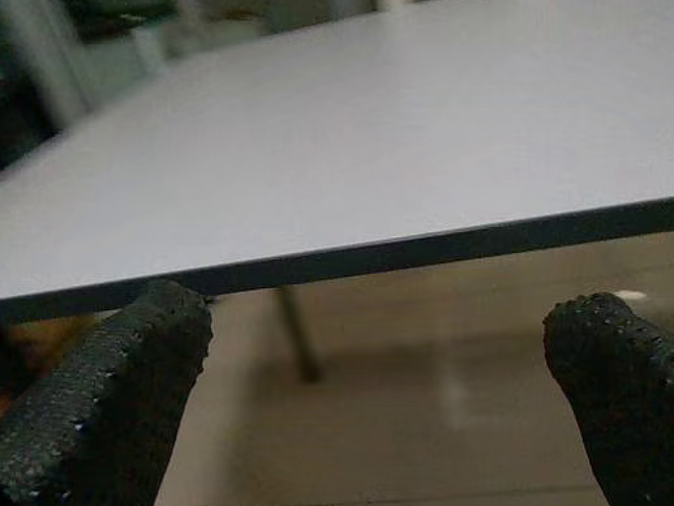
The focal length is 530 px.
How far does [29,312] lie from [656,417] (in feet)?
1.15

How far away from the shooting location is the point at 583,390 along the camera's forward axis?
9.0 cm

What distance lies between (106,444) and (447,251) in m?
0.23

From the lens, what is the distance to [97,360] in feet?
0.23

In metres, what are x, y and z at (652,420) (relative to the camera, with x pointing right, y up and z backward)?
(0.044, -0.023, -0.072)

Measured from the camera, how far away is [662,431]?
70 millimetres

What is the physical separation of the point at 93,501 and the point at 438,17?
0.78 m

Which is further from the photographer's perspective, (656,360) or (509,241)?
(509,241)

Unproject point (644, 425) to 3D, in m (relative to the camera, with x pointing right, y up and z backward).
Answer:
(0.044, -0.025, -0.074)

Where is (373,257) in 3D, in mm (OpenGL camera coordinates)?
(20, -3, -282)

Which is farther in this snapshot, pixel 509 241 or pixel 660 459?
pixel 509 241

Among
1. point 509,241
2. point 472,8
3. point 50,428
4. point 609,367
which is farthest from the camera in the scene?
point 472,8

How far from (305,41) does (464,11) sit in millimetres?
232

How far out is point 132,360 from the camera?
0.238ft

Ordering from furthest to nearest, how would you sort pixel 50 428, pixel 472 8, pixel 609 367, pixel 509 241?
pixel 472 8 > pixel 509 241 > pixel 609 367 > pixel 50 428

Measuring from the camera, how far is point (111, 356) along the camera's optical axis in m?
0.07

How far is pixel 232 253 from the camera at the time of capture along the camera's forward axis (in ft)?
0.99

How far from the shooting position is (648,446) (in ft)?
0.24

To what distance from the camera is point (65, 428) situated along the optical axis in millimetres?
59

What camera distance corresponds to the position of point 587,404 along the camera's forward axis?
9.0 centimetres

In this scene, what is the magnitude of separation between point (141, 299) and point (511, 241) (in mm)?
221

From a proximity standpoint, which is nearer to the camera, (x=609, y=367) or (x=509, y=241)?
(x=609, y=367)
